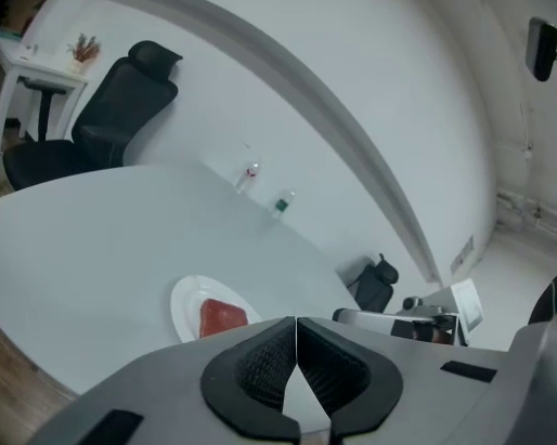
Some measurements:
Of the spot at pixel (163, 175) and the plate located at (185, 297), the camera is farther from the spot at pixel (163, 175).
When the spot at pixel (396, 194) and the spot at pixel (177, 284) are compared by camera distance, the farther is the spot at pixel (396, 194).
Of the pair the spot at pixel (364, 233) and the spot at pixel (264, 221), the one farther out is the spot at pixel (364, 233).
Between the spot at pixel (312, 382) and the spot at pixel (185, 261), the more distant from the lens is the spot at pixel (185, 261).
